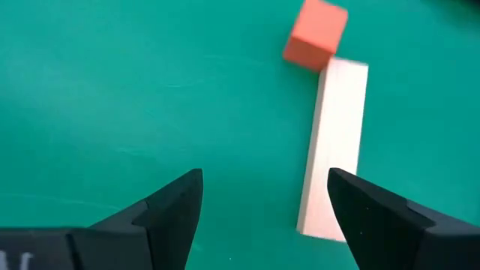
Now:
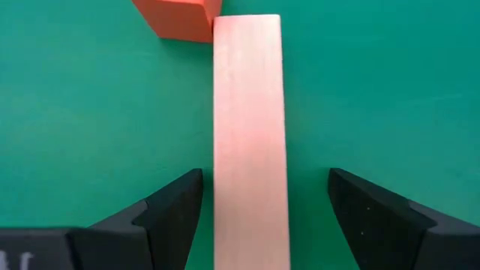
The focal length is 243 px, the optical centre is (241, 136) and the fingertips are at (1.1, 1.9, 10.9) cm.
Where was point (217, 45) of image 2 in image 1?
[327, 79]
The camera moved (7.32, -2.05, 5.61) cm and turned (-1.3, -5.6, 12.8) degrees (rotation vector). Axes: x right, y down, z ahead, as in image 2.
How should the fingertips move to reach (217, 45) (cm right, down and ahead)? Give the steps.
Same point in image 1: (327, 79)
Lens distortion: small
With the camera's turn undone = (327, 79) rotated by (1.3, 5.6, -12.8) degrees = (339, 50)
Parallax in x = 339 - 217 = 122 px
Pixels from centre = 339 - 241 = 98 px
Depth = (focal length × move right - pixels from centre × move ahead) / parallax = (243 × 7.32 - 98 × 5.61) / 122 = (1778.76 - 549.78) / 122 = 1228.98 / 122 = 10.1 cm
Right of the camera = (x - centre x) × depth / focal length = (217 - 241) × 10.1 / 243 = -1.0 cm
Down from the camera = (y - centre y) × depth / focal length = (45 - 136) × 10.1 / 243 = -3.8 cm
Offset = (right, down, depth) - fingertips = (-1.0, -3.8, 10.1) - (1.1, 1.9, 10.9) = (-2.1, -5.7, -0.8) cm
Between the fingers? no
